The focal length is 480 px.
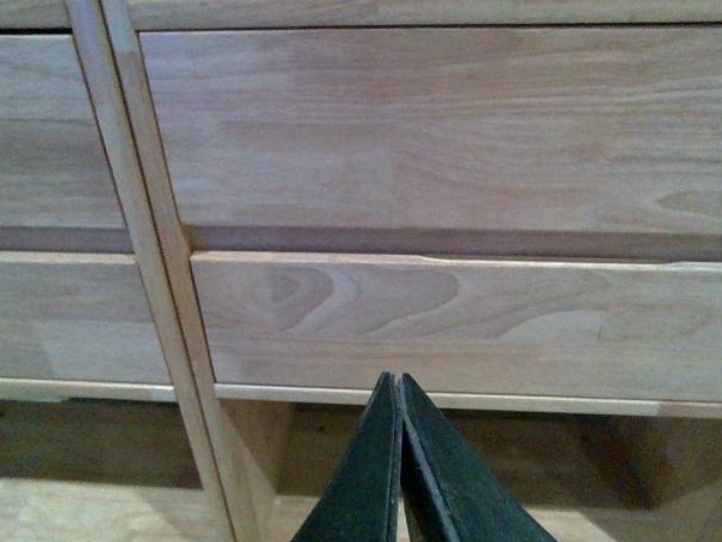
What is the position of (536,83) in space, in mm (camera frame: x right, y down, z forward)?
(106, -114, 293)

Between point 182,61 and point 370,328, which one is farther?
point 370,328

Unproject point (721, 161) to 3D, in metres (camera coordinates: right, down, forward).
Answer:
(0.234, -0.071, 0.314)

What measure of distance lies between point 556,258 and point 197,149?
27.3 centimetres

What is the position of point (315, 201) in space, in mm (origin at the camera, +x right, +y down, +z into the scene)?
(-33, -50, 342)

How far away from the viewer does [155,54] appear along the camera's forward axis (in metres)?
0.30

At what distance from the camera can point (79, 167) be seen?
1.106 feet

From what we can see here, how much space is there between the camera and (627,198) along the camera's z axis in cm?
33.0

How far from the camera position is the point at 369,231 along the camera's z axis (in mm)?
359

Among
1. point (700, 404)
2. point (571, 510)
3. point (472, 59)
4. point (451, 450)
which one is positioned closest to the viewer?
point (451, 450)

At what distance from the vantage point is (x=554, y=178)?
12.78 inches

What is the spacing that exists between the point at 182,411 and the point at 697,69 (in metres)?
0.48

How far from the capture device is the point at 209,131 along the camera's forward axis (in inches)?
12.56

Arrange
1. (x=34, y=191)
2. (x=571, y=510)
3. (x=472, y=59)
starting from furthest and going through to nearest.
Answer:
(x=571, y=510), (x=34, y=191), (x=472, y=59)

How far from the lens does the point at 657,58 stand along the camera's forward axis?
0.28m

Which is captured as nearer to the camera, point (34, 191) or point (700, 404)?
point (34, 191)

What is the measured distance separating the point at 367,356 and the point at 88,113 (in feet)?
0.91

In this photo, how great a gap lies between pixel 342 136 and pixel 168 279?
185 millimetres

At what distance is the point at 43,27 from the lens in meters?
0.29

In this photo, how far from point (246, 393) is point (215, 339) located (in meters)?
0.07

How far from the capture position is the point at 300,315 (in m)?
0.40

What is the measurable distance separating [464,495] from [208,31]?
30.3cm

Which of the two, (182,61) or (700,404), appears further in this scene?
(700,404)
